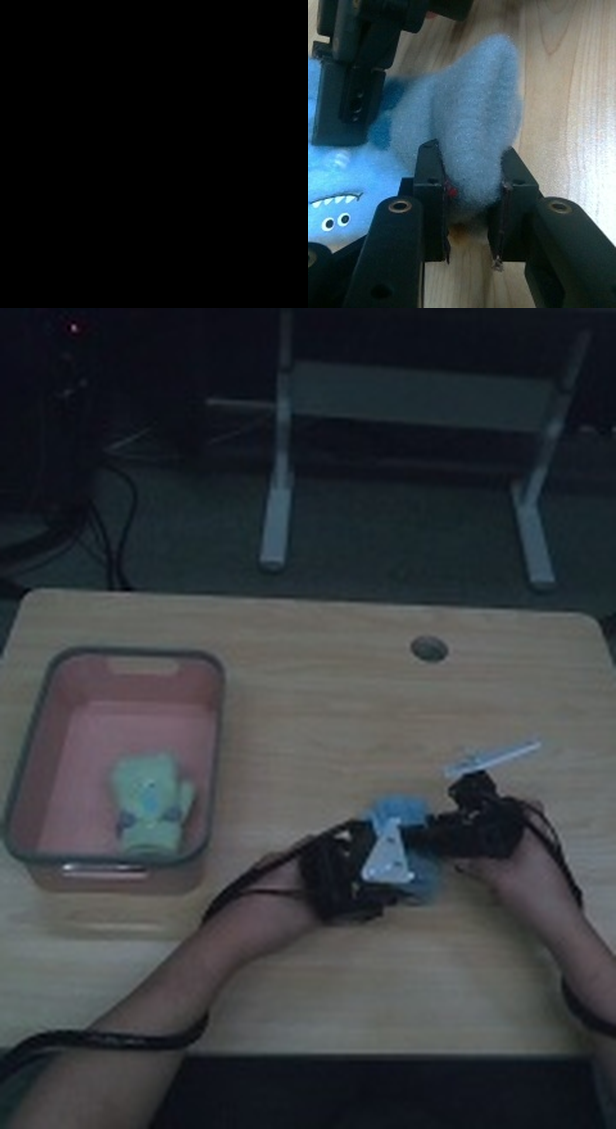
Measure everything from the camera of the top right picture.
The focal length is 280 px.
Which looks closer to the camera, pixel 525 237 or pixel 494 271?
pixel 525 237

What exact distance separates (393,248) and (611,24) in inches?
6.32

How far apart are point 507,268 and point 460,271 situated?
1.8 cm

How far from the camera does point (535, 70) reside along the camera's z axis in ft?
0.483

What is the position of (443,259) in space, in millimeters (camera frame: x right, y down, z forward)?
(-5, 30, 79)

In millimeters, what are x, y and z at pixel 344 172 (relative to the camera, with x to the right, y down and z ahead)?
(-43, 7, 99)

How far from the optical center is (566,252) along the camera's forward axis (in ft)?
0.189

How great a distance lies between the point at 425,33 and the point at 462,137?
0.114 metres

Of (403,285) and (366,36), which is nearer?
(403,285)

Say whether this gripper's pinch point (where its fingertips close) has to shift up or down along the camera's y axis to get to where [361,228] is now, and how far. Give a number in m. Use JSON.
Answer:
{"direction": "down", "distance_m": 0.019}

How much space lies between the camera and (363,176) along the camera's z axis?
9.8 centimetres

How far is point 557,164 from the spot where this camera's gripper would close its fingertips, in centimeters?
4.3

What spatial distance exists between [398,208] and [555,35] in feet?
0.438

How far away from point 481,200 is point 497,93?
3.3 cm

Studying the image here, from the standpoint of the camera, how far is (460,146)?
82 mm

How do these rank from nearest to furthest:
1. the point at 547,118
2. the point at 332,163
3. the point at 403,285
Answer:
the point at 403,285
the point at 332,163
the point at 547,118

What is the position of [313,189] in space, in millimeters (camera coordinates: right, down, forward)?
(-55, 13, 98)

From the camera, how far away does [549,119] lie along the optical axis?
13.4cm

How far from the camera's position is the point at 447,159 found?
8.5 centimetres

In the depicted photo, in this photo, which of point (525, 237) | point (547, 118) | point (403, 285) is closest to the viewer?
point (403, 285)

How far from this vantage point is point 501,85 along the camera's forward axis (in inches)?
3.43

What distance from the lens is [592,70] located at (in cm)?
14.3

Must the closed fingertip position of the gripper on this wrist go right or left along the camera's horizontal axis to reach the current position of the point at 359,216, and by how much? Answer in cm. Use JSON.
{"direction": "left", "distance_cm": 3.6}

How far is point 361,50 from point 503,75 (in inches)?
1.93

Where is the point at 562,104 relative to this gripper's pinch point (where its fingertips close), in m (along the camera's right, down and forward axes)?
(0.048, -0.031, 0.023)

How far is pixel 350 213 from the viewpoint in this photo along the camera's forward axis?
9.6cm

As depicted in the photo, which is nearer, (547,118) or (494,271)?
(494,271)
